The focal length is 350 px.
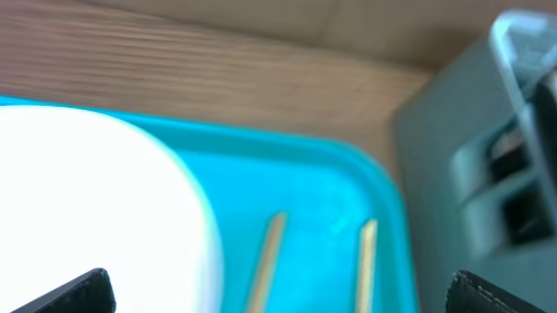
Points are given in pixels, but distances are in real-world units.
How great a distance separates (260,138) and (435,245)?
0.128m

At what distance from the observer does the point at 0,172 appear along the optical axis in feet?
0.631

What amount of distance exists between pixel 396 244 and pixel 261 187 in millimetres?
92

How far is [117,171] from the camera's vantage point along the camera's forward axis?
0.674 ft

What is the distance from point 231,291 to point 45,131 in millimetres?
142

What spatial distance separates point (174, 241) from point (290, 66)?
0.528ft

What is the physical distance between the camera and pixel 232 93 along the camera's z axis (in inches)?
10.02

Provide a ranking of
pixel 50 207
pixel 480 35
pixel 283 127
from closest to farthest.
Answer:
pixel 50 207 < pixel 283 127 < pixel 480 35

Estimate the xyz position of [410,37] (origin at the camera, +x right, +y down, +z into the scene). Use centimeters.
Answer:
(11.3, -10.2, 29.9)

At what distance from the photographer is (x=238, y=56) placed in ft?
0.888

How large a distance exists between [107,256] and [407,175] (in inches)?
7.70

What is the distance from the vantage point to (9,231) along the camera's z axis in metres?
0.181

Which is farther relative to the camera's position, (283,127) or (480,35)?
(480,35)

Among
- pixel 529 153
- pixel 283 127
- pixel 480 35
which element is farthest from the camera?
pixel 480 35

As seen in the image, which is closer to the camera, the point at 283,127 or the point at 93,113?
the point at 93,113

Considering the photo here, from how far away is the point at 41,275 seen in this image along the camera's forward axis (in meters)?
0.176

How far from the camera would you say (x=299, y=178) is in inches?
9.25

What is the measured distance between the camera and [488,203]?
181 millimetres

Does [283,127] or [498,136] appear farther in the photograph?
[283,127]

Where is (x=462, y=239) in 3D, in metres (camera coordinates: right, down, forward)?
(0.102, 0.046, 0.193)

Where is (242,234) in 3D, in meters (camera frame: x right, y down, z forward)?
(-0.022, 0.047, 0.210)

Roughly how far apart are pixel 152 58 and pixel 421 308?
24.5cm

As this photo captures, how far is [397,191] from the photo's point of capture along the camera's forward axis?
23.8 cm
